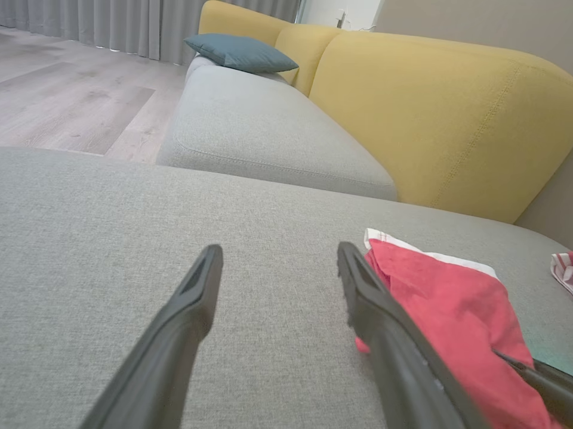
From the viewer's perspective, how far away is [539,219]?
75.3cm

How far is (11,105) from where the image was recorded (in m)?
1.276

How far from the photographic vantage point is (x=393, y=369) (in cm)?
6.4

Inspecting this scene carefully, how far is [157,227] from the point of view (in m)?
0.272

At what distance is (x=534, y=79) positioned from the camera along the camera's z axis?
0.581 meters

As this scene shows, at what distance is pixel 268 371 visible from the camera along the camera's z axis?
18.3 cm

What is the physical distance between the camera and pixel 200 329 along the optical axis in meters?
0.077

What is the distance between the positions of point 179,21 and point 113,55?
0.811 metres

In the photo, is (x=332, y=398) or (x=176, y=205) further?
(x=176, y=205)

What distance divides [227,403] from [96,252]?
0.513 ft

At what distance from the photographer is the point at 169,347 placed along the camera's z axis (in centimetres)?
6.3

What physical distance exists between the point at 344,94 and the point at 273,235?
3.455 ft

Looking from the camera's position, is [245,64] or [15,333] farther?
[245,64]

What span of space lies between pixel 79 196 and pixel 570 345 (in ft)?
1.718

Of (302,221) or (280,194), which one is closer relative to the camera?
(302,221)

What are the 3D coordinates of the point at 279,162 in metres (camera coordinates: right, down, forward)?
(-0.015, -0.109, 0.622)

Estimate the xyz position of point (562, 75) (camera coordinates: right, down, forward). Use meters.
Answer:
(0.575, -0.290, 0.604)

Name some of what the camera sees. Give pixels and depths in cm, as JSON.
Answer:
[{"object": "blue pillow", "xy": [240, 51], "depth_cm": 155.2}, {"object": "garment", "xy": [445, 298], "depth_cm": 23.9}]
